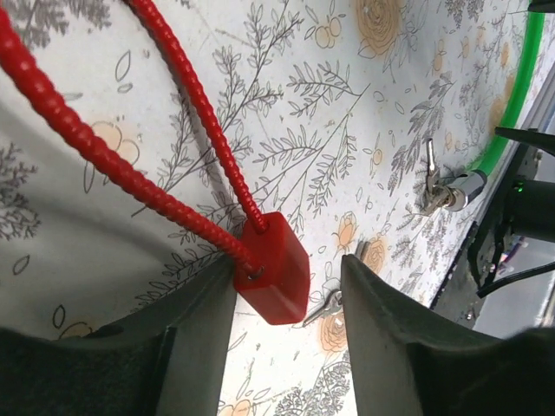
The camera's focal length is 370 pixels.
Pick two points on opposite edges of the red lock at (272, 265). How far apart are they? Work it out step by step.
Actual span ≈ 4.7 cm
Edges: (272, 212), (272, 324)
Span in the image = 324 - 212 = 112 px
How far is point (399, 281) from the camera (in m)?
0.267
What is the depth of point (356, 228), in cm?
21.4
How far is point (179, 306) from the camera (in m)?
0.090
